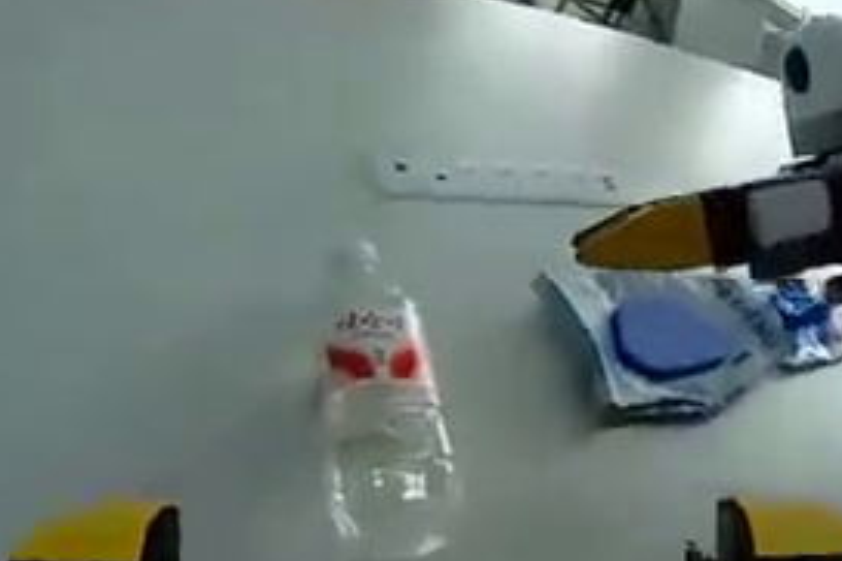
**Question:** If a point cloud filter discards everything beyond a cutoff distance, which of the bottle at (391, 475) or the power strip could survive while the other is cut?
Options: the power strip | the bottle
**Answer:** the bottle

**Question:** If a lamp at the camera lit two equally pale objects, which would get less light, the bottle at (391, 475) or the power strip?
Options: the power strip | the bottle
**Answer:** the power strip

